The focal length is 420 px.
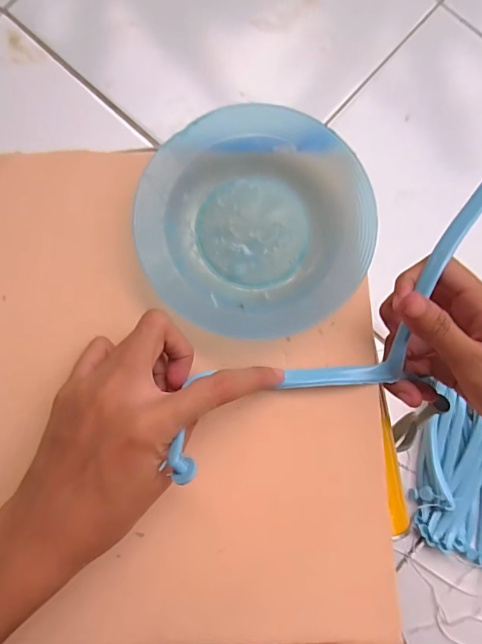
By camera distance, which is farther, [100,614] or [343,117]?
[343,117]

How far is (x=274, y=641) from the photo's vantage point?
22.4 cm

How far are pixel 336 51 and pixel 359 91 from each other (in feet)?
0.214

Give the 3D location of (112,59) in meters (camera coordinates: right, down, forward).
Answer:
(-0.166, -0.340, 0.548)

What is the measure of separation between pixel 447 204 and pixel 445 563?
0.417 metres

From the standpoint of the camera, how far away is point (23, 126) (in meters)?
0.547

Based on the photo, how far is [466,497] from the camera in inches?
18.12

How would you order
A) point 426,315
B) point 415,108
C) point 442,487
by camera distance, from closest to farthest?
1. point 426,315
2. point 442,487
3. point 415,108

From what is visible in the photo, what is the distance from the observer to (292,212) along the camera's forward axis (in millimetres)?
252

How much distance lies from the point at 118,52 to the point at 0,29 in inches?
5.50

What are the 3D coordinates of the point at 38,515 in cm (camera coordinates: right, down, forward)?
(-9.1, 8.7, 18.9)

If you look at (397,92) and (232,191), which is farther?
(397,92)

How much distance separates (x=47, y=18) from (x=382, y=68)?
0.425 metres

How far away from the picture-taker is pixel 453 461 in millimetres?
466

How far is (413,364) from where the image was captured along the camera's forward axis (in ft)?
0.847

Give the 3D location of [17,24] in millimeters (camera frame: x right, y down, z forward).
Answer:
(-274, -364, 519)

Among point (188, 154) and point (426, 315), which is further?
point (188, 154)

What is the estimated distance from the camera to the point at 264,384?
224 millimetres

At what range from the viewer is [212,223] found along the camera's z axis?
25.2cm

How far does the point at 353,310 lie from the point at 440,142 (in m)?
0.396

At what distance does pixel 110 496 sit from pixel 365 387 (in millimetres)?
146

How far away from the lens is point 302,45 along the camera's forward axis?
0.553 metres

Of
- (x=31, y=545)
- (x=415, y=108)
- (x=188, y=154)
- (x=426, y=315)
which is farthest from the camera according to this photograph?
(x=415, y=108)
